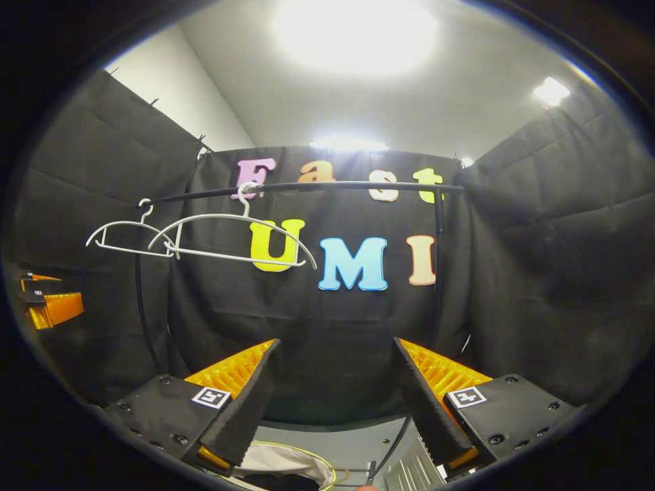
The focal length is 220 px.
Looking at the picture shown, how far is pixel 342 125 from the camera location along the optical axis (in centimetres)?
226.1

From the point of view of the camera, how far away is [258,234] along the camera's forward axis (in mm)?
1118

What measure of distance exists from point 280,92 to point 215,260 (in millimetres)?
2077

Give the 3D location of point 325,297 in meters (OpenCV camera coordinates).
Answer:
(-0.013, 0.287, 1.032)

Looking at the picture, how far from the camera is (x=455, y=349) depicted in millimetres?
902

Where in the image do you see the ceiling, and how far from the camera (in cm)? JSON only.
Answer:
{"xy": [377, 102], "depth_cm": 183.1}

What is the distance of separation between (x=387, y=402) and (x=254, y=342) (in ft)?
2.756

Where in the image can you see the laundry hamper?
(288, 462)

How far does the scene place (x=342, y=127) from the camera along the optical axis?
2.296 m

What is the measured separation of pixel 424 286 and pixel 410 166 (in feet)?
2.789

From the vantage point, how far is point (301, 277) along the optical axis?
1.061 meters

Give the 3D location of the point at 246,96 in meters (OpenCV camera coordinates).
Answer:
(-0.942, -1.909, 1.782)

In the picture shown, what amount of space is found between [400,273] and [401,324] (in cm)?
29.4

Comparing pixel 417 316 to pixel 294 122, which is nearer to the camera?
pixel 417 316

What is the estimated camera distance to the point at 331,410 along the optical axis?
2.870 feet

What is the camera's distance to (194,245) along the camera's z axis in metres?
1.067

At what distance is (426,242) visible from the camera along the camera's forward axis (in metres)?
1.085

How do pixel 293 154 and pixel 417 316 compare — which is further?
pixel 293 154
